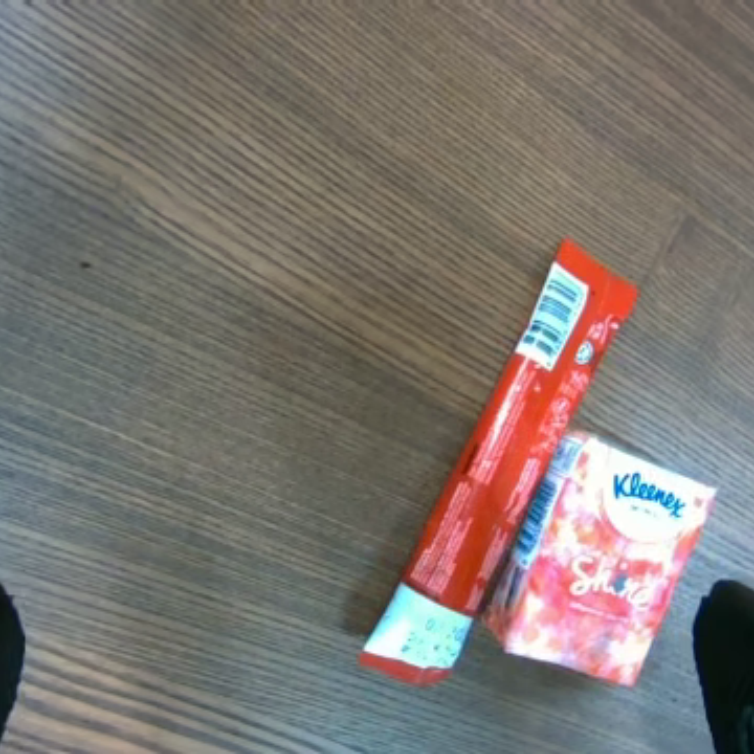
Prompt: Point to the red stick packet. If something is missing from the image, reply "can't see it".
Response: (x=512, y=466)

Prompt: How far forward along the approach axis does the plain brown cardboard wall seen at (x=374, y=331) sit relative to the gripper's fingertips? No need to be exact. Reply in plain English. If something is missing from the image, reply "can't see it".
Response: can't see it

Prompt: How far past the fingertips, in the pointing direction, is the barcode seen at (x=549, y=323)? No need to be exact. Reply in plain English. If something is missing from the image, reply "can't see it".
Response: The barcode seen at (x=549, y=323): 14 centimetres.

